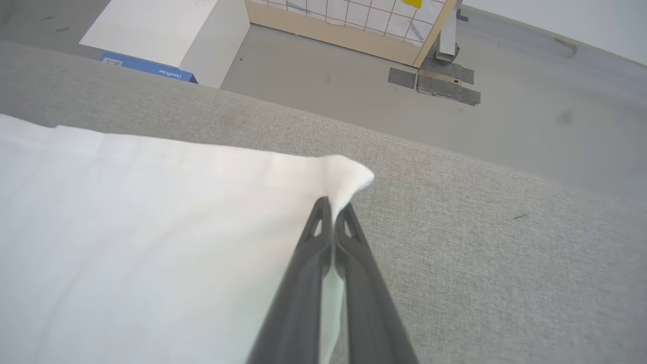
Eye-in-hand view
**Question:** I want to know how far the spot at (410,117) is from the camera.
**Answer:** 620 mm

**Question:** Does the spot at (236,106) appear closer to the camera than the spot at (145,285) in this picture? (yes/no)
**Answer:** No

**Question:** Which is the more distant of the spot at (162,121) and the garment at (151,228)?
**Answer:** The spot at (162,121)

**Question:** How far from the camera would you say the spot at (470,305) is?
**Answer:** 165 mm

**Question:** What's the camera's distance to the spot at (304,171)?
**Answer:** 177 mm

